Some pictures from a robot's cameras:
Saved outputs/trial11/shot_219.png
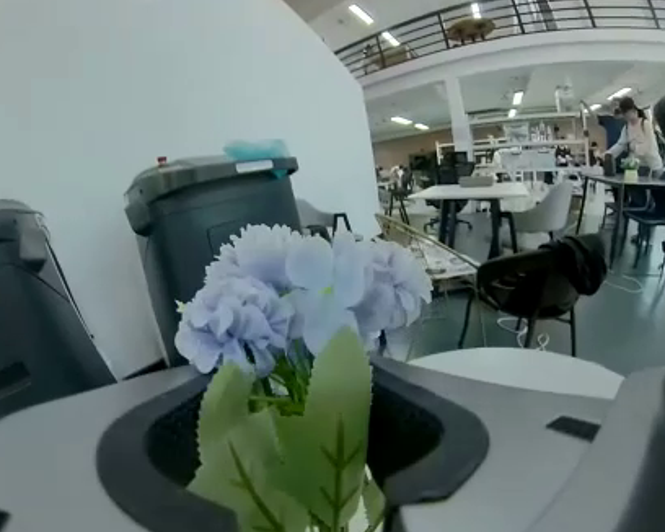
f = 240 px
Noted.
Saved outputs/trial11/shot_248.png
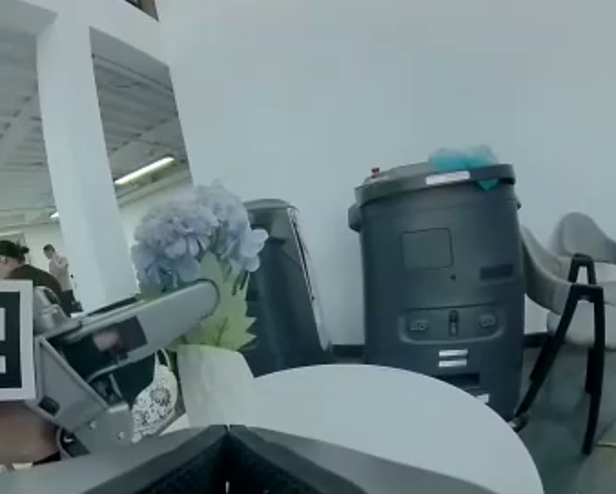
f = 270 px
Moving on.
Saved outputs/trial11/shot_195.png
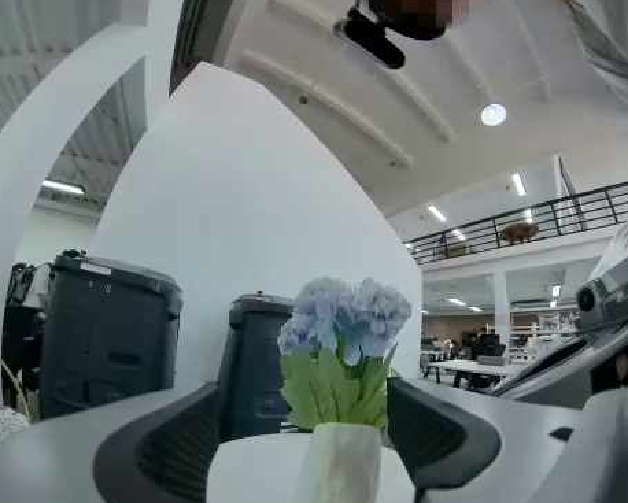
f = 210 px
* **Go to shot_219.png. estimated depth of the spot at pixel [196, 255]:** 60 cm
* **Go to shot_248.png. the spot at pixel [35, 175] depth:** 258 cm
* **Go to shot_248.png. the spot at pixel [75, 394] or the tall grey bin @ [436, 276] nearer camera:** the spot at pixel [75, 394]
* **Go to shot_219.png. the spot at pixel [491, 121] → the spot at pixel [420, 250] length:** 389 cm
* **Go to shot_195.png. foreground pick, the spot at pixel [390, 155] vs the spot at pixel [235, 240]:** the spot at pixel [235, 240]
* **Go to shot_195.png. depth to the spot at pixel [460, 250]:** 487 cm
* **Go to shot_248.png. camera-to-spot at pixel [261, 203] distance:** 116 cm
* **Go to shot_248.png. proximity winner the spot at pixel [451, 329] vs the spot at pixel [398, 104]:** the spot at pixel [451, 329]
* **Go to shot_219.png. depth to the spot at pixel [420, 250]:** 131 cm
